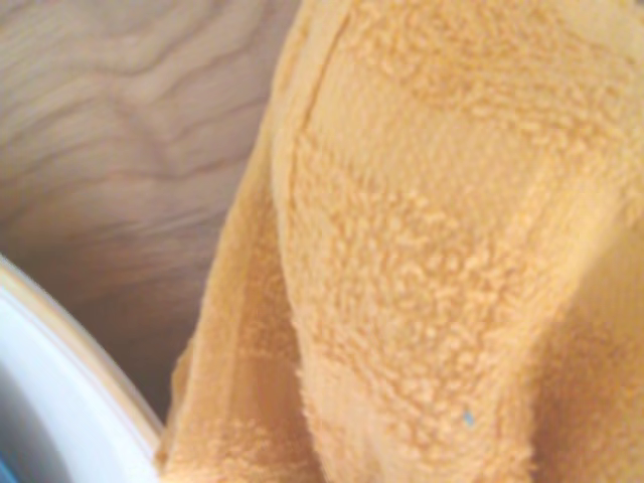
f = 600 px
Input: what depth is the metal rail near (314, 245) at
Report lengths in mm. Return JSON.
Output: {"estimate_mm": null}
Input: Give the pixel coordinates of a wooden counter. Return JSON.
Output: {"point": [121, 131]}
